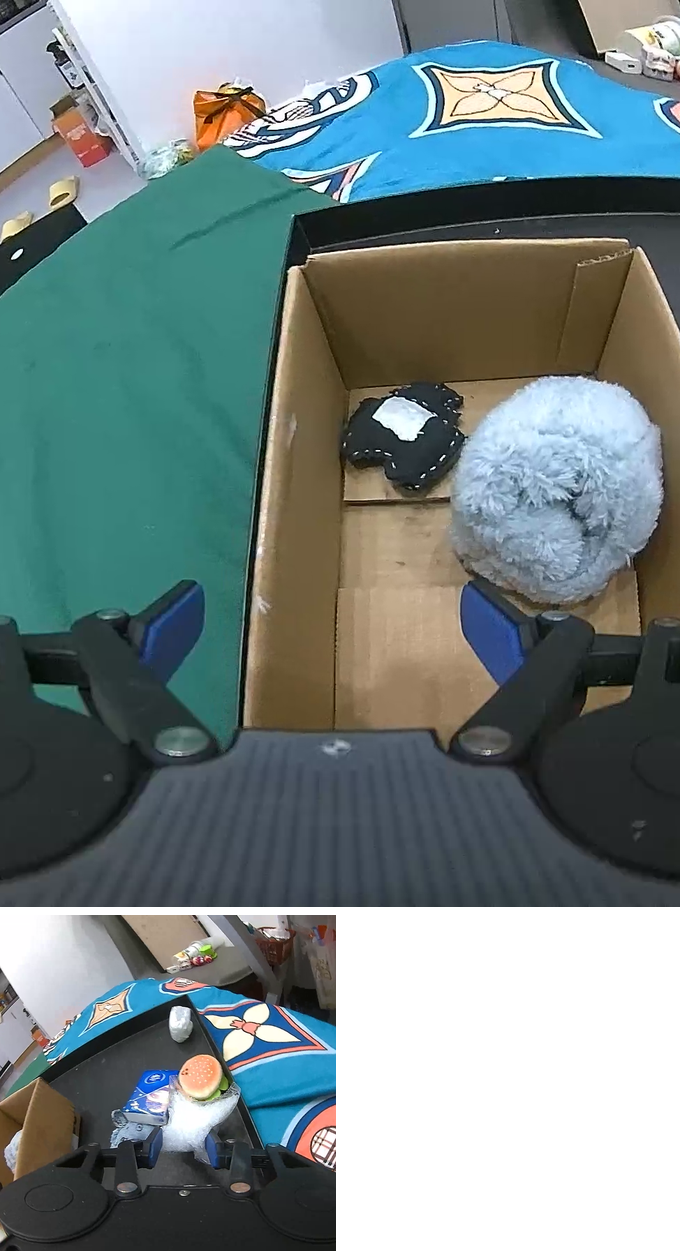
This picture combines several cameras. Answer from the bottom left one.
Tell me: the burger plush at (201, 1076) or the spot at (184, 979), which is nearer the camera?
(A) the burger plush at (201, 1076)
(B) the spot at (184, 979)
A
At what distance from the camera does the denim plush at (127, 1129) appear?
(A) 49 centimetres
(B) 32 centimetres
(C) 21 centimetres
C
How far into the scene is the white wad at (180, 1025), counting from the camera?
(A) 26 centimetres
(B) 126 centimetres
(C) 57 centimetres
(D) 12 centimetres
A
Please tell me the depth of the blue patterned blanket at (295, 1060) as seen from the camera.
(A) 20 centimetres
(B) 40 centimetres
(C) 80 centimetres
A
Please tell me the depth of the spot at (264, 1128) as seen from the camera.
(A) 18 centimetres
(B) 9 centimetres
A
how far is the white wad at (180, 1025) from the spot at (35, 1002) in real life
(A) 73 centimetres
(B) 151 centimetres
B
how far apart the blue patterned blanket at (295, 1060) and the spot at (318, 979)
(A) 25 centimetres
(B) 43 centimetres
B
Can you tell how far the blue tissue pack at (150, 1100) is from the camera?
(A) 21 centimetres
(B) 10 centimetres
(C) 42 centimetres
A
